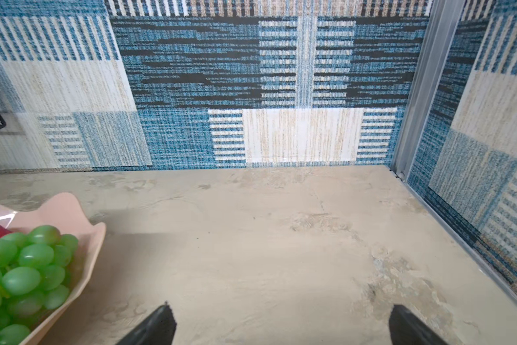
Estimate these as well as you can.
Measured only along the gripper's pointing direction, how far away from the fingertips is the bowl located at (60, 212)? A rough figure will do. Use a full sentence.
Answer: The along-axis distance from the fingertips to the bowl located at (60, 212) works out to 0.16 m.
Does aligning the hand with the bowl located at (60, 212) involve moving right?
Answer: nope
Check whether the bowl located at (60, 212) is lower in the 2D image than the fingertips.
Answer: Nope.
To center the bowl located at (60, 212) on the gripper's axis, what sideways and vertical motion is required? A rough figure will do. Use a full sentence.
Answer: Aligning the claw with the bowl located at (60, 212) in the end effector's frame takes 0.25 m to the left and 0.04 m down.
